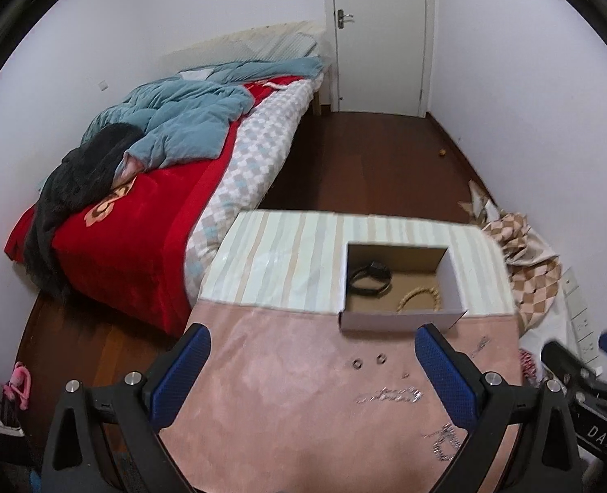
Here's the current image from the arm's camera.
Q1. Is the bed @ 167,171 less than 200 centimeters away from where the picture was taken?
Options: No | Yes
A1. Yes

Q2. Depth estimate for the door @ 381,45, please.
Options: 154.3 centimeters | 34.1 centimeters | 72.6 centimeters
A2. 154.3 centimeters

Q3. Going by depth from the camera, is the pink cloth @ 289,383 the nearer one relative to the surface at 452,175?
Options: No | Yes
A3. Yes

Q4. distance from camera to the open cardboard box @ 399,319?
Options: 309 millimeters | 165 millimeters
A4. 309 millimeters

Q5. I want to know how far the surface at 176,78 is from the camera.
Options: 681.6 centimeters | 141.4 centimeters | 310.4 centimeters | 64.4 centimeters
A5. 141.4 centimeters

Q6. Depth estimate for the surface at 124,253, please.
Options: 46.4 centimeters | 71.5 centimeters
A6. 46.4 centimeters

